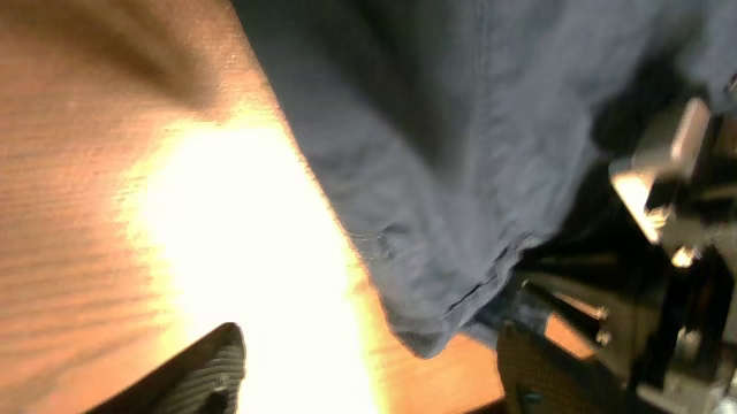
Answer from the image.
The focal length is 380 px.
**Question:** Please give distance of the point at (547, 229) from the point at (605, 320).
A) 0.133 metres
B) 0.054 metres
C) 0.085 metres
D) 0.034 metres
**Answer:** B

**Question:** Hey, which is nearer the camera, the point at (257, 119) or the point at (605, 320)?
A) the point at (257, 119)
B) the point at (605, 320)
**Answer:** A

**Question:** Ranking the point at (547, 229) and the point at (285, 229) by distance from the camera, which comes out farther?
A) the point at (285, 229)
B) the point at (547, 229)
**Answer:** B

